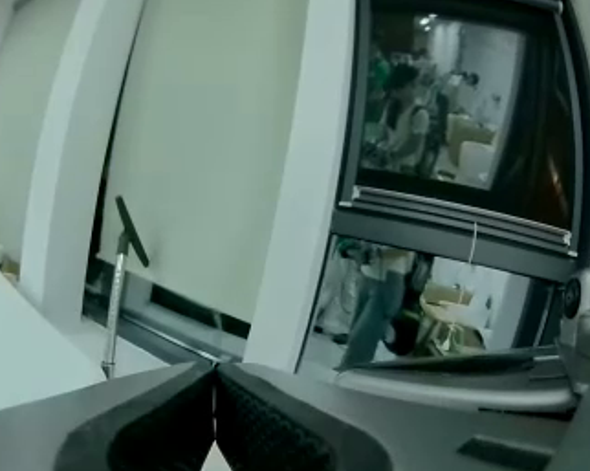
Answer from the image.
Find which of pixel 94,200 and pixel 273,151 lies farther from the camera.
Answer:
pixel 94,200
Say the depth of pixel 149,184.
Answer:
88.3 cm
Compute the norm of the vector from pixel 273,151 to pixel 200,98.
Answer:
34.2 cm
